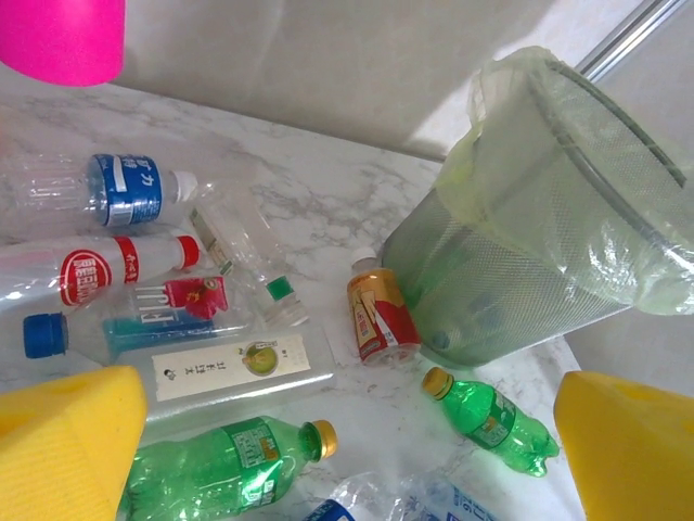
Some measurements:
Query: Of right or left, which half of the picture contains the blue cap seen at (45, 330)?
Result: left
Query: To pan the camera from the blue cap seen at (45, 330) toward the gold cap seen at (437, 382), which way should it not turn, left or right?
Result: left
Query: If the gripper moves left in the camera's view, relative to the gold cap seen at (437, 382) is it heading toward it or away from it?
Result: away from it
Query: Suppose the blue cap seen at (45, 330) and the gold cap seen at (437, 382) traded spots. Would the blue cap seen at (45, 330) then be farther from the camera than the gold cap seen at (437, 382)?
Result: yes
